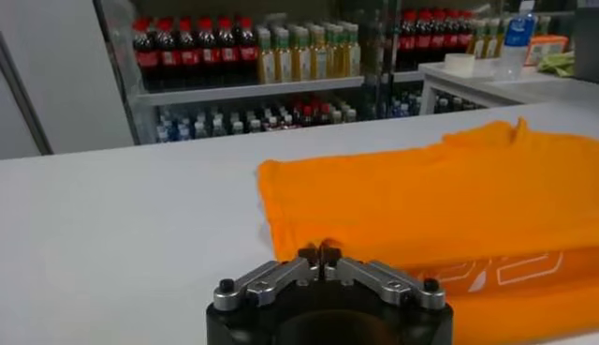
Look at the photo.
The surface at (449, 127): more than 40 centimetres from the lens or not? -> Yes
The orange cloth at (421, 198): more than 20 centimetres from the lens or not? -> Yes
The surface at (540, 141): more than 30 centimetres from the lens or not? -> Yes
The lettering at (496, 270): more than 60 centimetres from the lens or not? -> No
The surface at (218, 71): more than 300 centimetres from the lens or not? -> No
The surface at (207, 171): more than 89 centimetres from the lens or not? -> No
